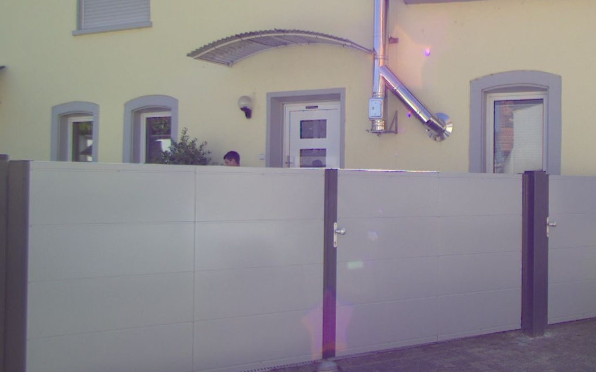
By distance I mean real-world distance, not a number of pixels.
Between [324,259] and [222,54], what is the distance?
519cm

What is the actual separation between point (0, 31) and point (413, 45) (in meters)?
8.07

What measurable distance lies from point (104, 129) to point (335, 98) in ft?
14.1

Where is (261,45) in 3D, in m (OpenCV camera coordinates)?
(-0.51, -2.03, 8.83)

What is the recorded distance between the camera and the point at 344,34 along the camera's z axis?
7262 millimetres

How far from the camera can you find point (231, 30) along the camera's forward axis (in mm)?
8048

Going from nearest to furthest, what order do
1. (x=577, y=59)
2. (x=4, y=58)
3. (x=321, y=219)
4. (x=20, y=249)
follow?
(x=20, y=249) → (x=321, y=219) → (x=577, y=59) → (x=4, y=58)

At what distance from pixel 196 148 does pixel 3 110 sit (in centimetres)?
480

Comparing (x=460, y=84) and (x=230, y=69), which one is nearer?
(x=460, y=84)

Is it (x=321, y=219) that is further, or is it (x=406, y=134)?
(x=406, y=134)

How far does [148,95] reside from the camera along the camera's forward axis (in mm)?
9936

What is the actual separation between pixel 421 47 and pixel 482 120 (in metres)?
1.26

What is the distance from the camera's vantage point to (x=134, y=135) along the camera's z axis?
404 inches

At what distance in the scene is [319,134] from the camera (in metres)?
8.64

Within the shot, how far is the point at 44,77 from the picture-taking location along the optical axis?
11095 mm

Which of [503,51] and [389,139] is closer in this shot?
[503,51]

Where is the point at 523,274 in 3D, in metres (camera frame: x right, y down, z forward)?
(2.27, 0.86, 5.53)

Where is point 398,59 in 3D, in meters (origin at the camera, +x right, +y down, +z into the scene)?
(1.39, -1.66, 7.73)

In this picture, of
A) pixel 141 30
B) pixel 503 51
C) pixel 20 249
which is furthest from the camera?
pixel 141 30

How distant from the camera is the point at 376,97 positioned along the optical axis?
745 cm

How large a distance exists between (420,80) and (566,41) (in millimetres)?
1897

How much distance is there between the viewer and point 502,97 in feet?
24.0

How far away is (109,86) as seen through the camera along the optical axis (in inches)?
406
